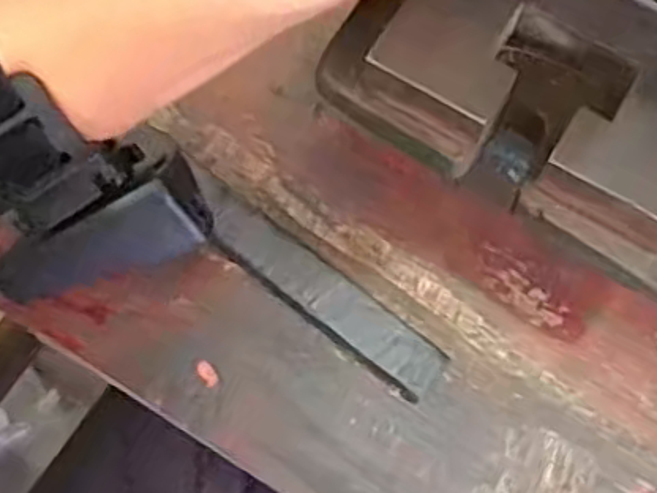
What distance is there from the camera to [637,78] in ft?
0.830

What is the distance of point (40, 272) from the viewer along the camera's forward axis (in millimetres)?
295

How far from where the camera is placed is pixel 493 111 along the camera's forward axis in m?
0.264

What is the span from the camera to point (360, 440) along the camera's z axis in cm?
32.2

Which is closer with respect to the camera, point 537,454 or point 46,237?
point 46,237

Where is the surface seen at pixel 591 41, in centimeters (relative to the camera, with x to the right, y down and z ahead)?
(7.7, -6.0, 25.6)

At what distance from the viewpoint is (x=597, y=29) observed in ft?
0.839

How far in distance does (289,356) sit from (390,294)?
45 mm

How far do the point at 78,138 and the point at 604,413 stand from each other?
207 mm

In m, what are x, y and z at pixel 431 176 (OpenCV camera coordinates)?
(0.041, -0.028, 0.347)

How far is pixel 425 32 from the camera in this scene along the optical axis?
260 millimetres

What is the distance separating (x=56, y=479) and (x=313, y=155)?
0.819 feet

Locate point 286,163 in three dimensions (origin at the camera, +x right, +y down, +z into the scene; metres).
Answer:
(-0.017, -0.033, 0.356)

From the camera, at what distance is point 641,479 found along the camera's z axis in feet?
1.031

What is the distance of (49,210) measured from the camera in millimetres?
282

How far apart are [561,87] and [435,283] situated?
0.106 m

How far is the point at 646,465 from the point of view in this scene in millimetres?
315

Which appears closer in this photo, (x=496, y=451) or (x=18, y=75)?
(x=18, y=75)

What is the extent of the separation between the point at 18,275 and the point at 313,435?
119mm

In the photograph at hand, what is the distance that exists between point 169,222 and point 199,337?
63 mm

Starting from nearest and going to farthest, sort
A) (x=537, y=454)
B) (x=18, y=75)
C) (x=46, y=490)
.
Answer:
1. (x=18, y=75)
2. (x=537, y=454)
3. (x=46, y=490)

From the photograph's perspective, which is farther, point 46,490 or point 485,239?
point 46,490

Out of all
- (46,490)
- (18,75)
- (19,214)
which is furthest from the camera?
(46,490)
